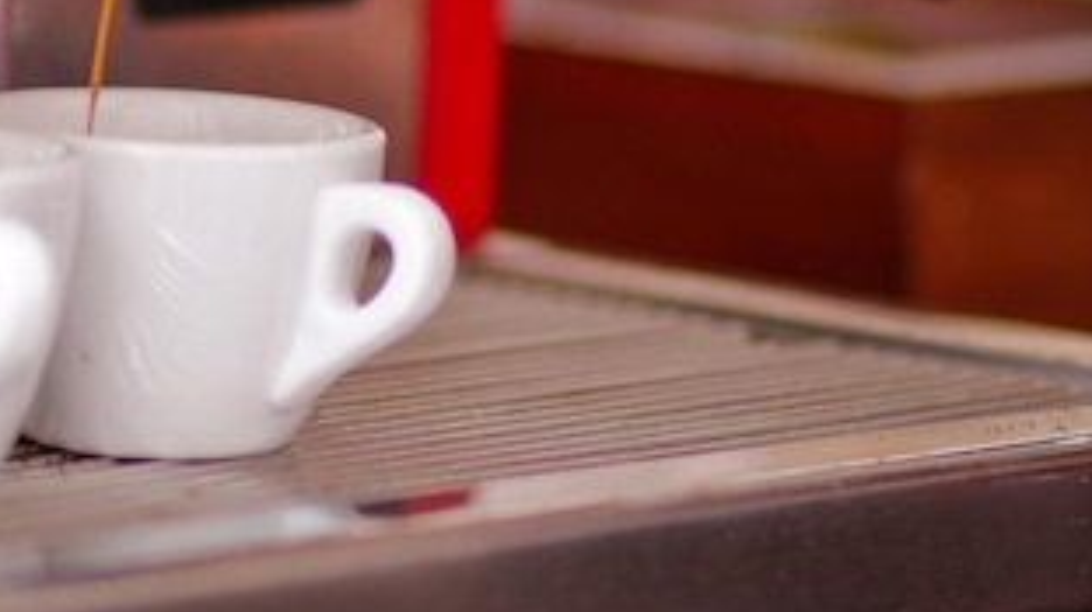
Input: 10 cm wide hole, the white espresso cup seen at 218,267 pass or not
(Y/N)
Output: Y
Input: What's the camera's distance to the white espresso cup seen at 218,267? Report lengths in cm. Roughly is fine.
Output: roughly 84 cm
